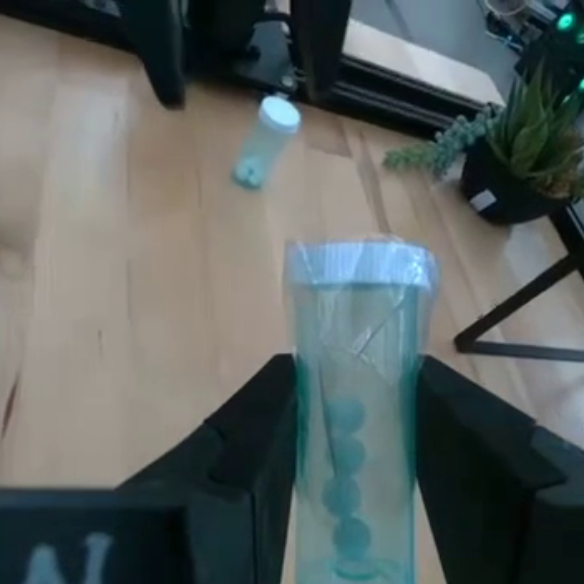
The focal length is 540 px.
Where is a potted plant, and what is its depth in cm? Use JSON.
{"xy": [523, 143], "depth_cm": 43.6}
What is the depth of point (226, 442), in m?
0.071
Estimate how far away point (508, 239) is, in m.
0.502
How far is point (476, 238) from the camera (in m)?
0.480
